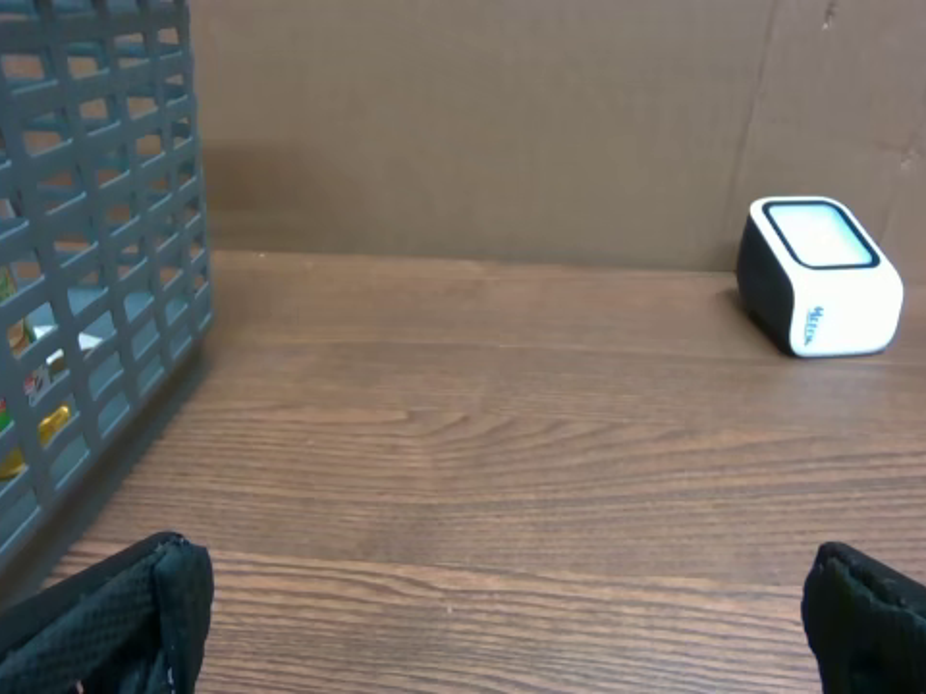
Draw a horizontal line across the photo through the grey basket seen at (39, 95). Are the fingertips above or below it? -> Below.
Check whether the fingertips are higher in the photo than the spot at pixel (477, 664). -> Yes.
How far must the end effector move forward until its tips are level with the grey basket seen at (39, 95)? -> 182 millimetres.
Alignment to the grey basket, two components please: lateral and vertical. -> 175 millimetres to the left / 55 millimetres up.
